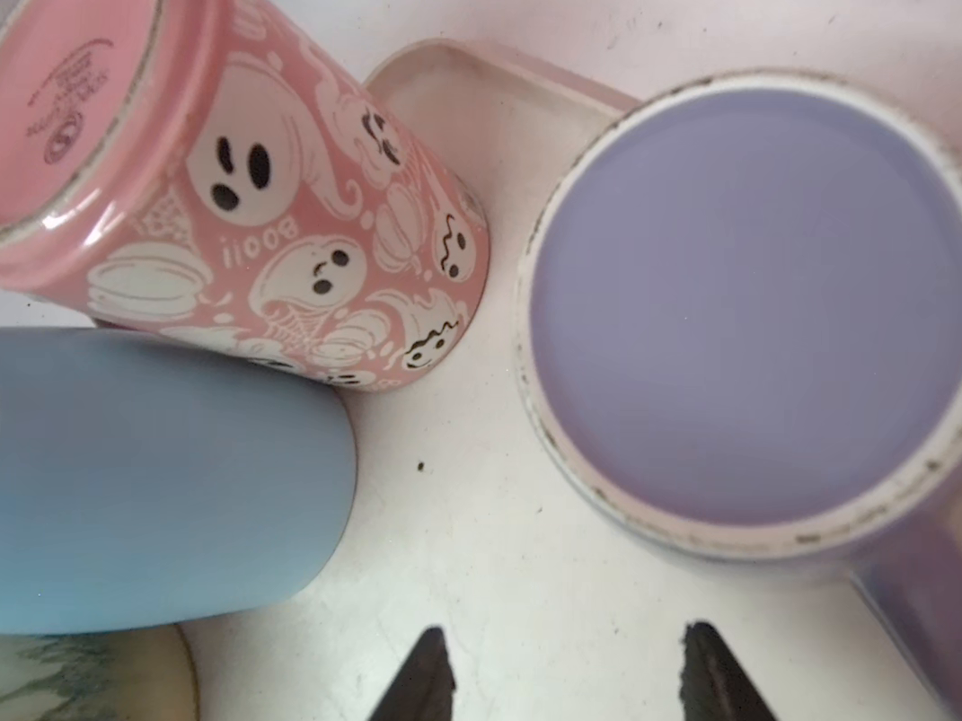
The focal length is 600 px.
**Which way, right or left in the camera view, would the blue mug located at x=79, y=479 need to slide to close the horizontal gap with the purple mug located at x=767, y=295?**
right

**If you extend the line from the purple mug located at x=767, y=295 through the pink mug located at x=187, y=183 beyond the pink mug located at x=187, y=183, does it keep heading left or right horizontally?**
left

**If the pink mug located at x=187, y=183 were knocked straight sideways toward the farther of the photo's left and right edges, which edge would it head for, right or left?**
right

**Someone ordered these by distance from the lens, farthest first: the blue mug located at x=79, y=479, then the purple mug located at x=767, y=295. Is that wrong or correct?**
correct

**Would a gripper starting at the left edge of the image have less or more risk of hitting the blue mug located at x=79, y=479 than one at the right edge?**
more

